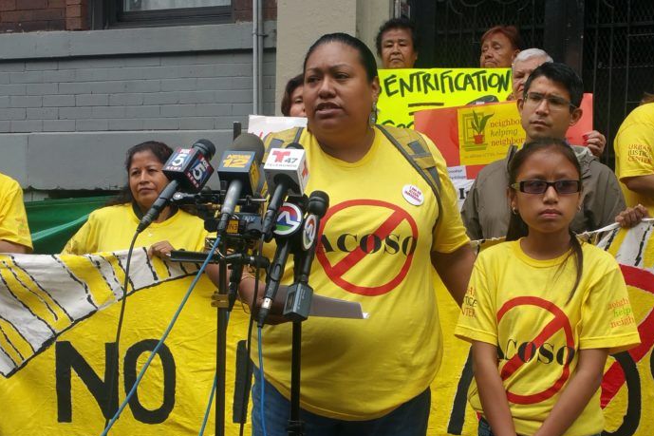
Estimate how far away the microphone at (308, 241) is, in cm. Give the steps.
Edge pixels: (319, 191), (297, 281)
True size across the line of sight ≈ 24.6 cm
Size in the image = √((319 - 297)² + (281 - 191)²) = 93 px
Focal length ≈ 980 px
Depth = focal length × true size / size in the image = 980 × 24.6 / 93 = 259.2 cm
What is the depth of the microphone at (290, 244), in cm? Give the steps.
Edge pixels: (304, 195), (282, 322)
True size across the line of sight ≈ 33.4 cm
Size in the image = √((304 - 282)² + (322 - 195)²) = 129 px
Depth = focal length × true size / size in the image = 980 × 33.4 / 129 = 253.7 cm
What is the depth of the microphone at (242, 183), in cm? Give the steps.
Edge pixels: (239, 134), (235, 232)
True size across the line of sight ≈ 25.2 cm
Size in the image = √((239 - 235)² + (232 - 134)²) = 98 px
Depth = focal length × true size / size in the image = 980 × 25.2 / 98 = 252.0 cm
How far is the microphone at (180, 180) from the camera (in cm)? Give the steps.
Edge pixels: (209, 140), (138, 232)
True size across the line of sight ≈ 30.6 cm
Size in the image = √((209 - 138)² + (232 - 140)²) = 116 px
Depth = focal length × true size / size in the image = 980 × 30.6 / 116 = 258.5 cm
